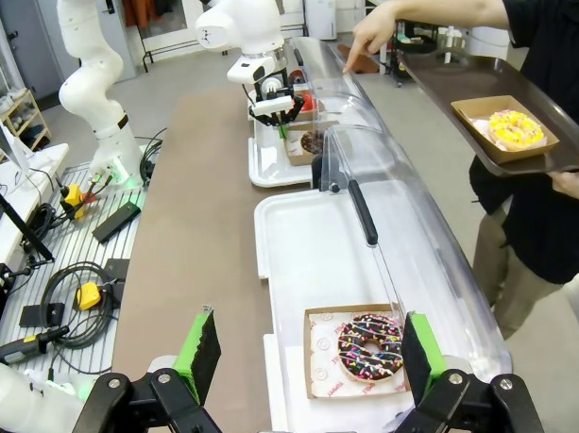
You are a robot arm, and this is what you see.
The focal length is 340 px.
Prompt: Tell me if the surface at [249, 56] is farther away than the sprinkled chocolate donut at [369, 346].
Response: yes

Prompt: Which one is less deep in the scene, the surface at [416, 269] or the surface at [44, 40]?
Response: the surface at [416, 269]

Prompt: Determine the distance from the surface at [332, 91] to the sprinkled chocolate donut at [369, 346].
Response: 0.450 m

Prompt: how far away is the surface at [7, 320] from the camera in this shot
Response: 0.673 m

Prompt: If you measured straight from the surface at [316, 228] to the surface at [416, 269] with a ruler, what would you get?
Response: 0.188 m

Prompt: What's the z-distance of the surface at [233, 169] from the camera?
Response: 0.763 m

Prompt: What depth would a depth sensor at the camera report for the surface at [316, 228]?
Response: 0.610 m

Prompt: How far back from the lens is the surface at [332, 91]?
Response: 0.611 m

